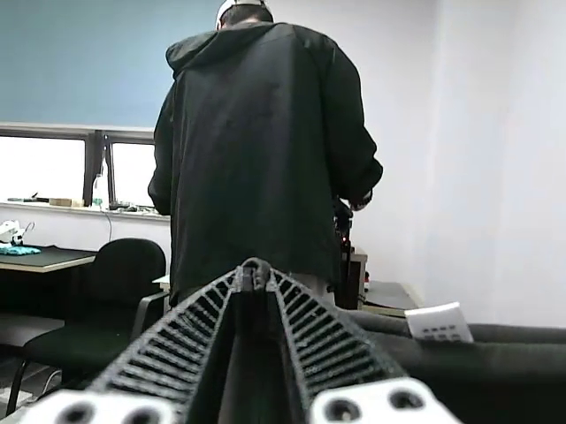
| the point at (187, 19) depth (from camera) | 238cm |
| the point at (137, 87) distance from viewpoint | 243cm |
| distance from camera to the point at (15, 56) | 256cm |
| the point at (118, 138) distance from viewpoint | 253cm |
